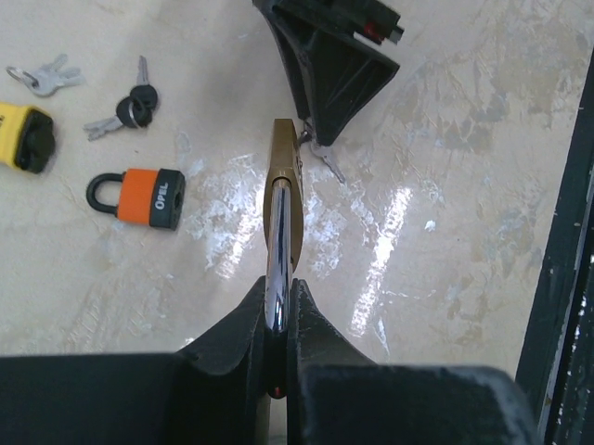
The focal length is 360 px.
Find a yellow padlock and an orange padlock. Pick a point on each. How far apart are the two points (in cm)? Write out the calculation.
Yellow padlock: at (28, 141), depth ≈ 26.3 cm
Orange padlock: at (151, 194), depth ≈ 26.8 cm
Difference in the image plane ≈ 9.8 cm
Depth difference = 26.8 − 26.3 = 0.5 cm
Total distance = √(difference in the image plane² + depth difference²) = √(9.8² + 0.5²) = 9.8 cm
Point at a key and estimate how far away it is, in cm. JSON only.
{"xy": [145, 92], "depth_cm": 29.5}
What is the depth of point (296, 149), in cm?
16.3
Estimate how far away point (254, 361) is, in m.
0.07
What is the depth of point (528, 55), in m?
0.35
